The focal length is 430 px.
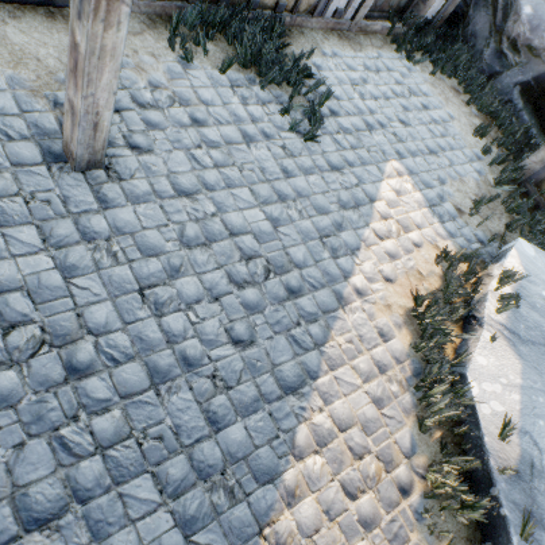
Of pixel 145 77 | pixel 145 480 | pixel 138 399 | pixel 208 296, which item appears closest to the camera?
pixel 145 480

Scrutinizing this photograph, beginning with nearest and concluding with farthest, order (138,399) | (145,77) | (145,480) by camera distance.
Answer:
(145,480), (138,399), (145,77)

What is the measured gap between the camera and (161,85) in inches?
181

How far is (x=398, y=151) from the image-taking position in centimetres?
606

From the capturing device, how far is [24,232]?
125 inches

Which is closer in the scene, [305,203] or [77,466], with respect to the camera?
[77,466]

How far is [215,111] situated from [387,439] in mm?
3692

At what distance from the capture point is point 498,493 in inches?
140

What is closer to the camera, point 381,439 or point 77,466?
point 77,466

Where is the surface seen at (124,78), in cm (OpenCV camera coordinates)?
(-143, -181, 442)

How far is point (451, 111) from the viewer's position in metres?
7.35

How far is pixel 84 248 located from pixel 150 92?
6.42ft

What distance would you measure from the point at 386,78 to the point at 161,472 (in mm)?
6312

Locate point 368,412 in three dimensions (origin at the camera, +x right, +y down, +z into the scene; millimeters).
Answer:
(860, 1264, 3745)

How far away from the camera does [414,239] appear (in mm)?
5293

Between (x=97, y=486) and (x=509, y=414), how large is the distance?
376cm

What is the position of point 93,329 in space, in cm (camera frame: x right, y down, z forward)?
(-128, 42, 303)

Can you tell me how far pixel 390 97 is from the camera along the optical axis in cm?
665

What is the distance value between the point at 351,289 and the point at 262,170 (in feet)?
5.03

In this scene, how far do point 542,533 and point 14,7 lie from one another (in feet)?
21.5

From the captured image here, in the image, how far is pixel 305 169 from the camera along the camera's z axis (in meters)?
5.00

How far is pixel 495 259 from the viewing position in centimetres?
567

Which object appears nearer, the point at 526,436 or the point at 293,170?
the point at 526,436
